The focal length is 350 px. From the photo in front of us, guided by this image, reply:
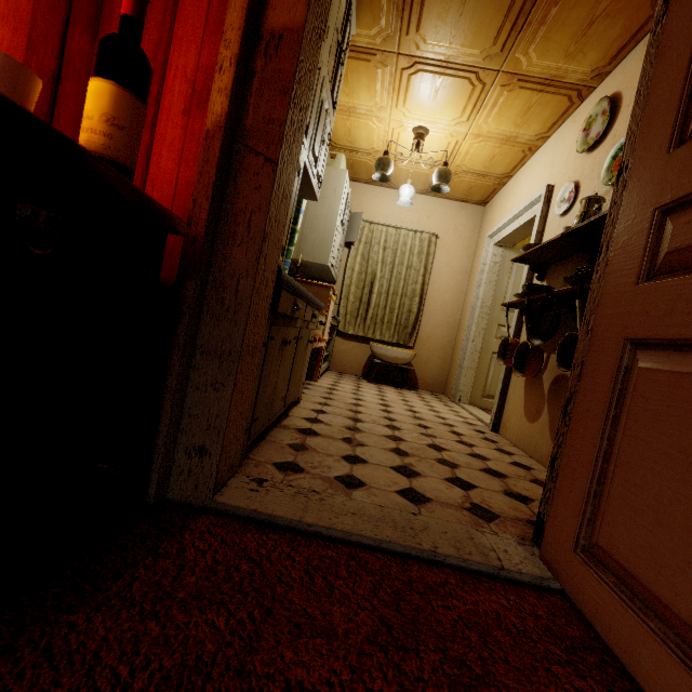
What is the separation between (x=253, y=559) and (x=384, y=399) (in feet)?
9.62

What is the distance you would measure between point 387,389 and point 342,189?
2523 millimetres

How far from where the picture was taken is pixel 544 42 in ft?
8.06

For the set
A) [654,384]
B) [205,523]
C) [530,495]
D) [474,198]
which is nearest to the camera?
[654,384]

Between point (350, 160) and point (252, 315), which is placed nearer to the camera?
point (252, 315)

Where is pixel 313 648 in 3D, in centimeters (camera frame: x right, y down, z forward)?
(-7, 60, 69)

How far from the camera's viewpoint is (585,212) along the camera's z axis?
219 centimetres

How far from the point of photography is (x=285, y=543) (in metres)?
0.99

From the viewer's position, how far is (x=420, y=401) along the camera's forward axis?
412cm

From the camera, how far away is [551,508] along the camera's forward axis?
1.12 m

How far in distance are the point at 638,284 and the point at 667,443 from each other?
438 mm

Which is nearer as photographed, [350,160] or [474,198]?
[350,160]

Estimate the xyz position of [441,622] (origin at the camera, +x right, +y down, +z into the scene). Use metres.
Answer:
(0.23, 0.66, 0.82)

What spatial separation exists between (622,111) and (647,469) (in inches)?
106

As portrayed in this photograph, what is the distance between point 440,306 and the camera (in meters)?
5.31

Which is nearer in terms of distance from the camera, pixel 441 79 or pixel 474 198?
pixel 441 79

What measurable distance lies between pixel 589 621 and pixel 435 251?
195 inches

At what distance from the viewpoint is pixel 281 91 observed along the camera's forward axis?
1026 mm

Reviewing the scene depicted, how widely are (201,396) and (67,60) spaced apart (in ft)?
3.56

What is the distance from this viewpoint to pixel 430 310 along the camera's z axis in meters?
5.32

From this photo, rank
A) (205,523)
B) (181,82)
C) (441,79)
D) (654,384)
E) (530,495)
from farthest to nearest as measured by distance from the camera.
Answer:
(441,79) > (530,495) > (181,82) > (205,523) > (654,384)

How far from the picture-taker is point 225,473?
1.16 meters

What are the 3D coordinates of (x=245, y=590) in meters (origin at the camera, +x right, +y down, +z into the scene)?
(-0.23, 0.56, 0.79)
